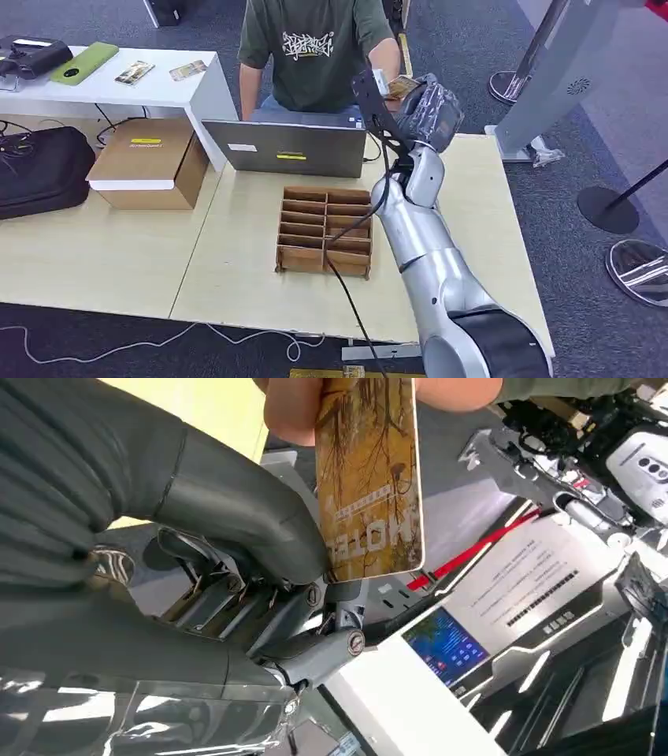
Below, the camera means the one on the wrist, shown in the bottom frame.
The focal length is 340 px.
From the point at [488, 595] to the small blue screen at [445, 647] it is 1.53 m.
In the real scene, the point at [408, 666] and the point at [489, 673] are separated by 4.78 m, point to point.
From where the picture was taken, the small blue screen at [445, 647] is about 7.91 m away.
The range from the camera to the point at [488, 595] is 7.54 m.
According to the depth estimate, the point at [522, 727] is 5.39 m from the camera.
